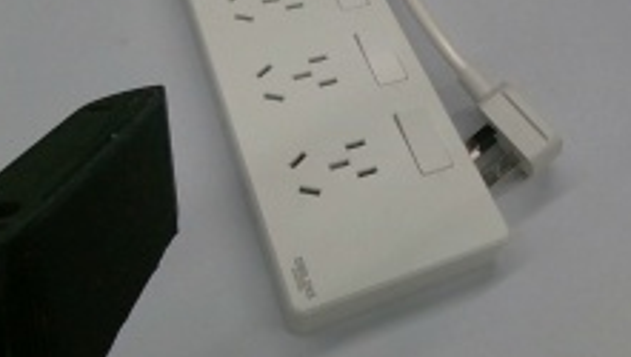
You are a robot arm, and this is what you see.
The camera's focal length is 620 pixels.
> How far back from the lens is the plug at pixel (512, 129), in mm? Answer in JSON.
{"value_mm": 239}
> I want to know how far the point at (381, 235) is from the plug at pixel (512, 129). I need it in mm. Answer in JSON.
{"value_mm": 69}
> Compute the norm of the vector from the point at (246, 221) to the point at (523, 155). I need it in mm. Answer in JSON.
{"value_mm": 112}
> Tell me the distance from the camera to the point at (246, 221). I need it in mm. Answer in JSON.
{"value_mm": 253}
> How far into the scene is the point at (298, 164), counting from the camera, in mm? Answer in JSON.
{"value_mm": 238}
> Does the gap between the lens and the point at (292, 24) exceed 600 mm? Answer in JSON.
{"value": false}
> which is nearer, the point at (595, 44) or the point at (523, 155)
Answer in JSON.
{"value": "point at (523, 155)"}
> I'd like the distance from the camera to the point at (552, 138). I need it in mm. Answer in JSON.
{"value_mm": 233}
